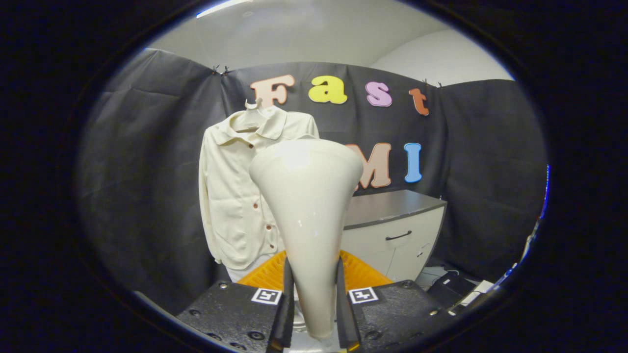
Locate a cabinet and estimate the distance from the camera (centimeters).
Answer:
(397,230), 50.5 centimeters

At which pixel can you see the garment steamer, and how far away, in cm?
[308,206], 11.4 cm

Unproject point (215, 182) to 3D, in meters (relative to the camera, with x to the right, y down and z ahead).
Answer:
(-0.334, -0.001, 0.447)

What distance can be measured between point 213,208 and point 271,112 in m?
0.41

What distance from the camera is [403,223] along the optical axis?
1.647ft

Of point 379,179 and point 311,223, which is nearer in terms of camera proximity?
point 311,223

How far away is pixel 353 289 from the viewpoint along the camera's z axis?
0.222 ft

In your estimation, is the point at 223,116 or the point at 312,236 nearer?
the point at 312,236

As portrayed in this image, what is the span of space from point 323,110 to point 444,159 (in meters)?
1.04

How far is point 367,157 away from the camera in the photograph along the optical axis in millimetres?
918

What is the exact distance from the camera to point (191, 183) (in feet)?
1.88

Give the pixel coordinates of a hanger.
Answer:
[253, 107]

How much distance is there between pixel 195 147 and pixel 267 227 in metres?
0.57

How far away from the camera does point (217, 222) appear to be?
450mm

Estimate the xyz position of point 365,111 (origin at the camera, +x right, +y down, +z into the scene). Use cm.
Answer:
(29.4, -50.5, 86.9)

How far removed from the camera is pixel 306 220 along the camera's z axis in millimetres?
112

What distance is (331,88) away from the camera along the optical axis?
81.4 centimetres

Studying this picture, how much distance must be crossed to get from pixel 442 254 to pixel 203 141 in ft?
6.43

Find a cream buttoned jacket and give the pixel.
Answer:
(235, 196)

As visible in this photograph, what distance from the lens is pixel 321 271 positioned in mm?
105

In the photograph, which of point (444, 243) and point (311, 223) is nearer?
point (311, 223)
